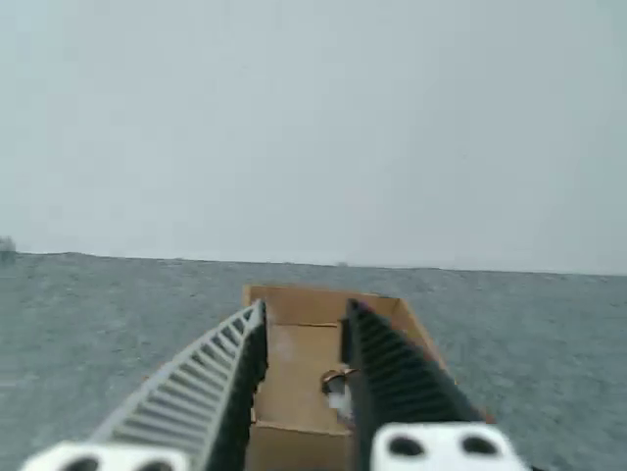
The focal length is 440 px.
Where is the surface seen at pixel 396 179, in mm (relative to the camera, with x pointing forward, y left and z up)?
(499, -94, 66)

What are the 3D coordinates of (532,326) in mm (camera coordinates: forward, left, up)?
(485, -240, -96)

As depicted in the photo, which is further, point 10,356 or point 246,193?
point 246,193

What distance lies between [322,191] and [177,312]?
0.197m

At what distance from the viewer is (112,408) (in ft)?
0.951

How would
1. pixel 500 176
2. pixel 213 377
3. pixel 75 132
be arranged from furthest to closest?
1. pixel 500 176
2. pixel 75 132
3. pixel 213 377

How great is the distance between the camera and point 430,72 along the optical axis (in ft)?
1.487

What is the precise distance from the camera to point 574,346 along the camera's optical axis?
46.1cm

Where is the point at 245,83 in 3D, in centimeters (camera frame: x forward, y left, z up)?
(41.2, 6.3, 14.3)

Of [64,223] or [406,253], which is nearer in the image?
[64,223]

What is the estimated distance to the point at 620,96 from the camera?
1.724 feet

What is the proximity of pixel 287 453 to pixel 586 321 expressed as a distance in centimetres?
41.9

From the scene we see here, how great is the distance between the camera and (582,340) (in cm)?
47.6

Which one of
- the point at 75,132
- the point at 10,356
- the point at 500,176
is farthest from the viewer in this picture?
the point at 500,176

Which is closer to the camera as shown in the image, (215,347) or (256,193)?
(215,347)

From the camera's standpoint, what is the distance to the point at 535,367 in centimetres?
41.7

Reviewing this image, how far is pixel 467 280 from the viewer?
0.558 m

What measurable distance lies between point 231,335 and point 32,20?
0.372 meters

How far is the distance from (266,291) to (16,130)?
0.257 m

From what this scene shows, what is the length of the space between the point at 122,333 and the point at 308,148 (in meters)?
0.245

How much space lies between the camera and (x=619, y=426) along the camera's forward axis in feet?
1.187

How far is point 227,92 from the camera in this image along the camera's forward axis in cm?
41.2

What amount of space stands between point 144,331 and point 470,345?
11.81 inches
